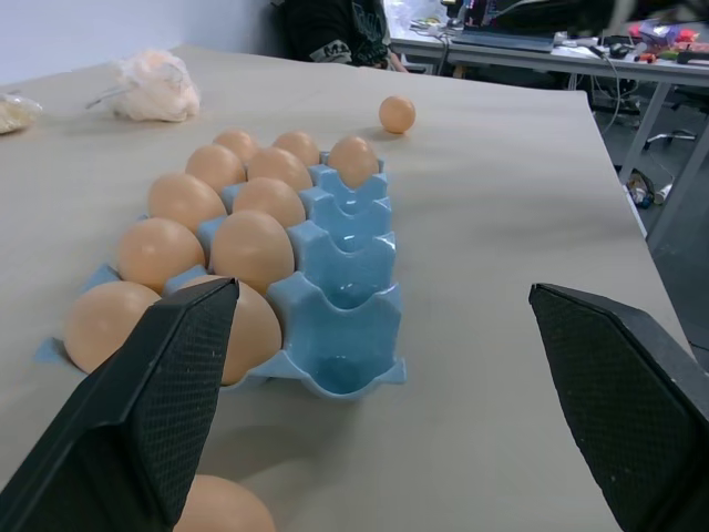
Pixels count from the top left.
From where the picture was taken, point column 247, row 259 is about 20.3 cm away.
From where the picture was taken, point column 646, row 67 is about 130.1 cm away.
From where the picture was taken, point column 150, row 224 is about 20.6 cm away.
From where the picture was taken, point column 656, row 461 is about 6.3 cm away.
